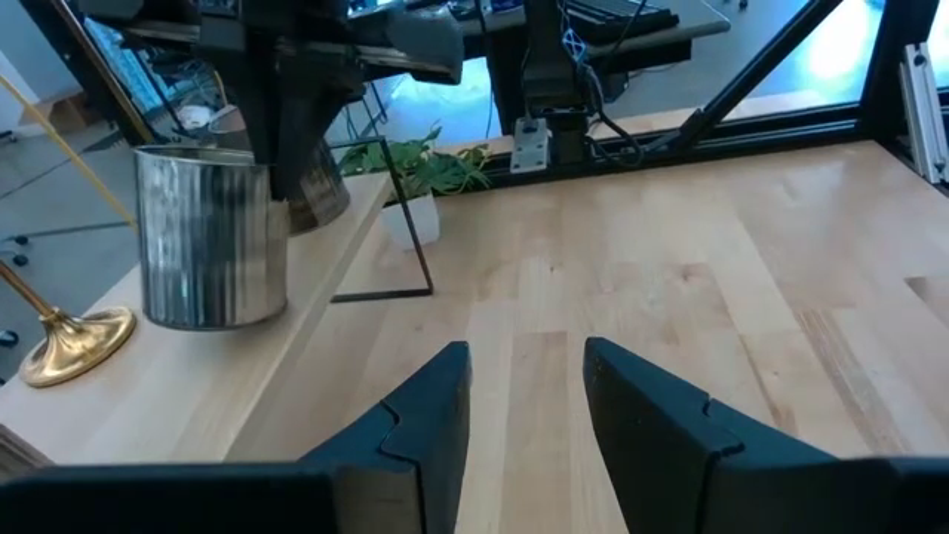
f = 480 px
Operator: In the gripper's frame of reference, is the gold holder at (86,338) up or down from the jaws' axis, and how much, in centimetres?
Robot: 8.5 centimeters down
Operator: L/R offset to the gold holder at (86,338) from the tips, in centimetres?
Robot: 25.6 centimeters left
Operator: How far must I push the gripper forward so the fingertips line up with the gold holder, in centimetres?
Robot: 16.7 centimeters
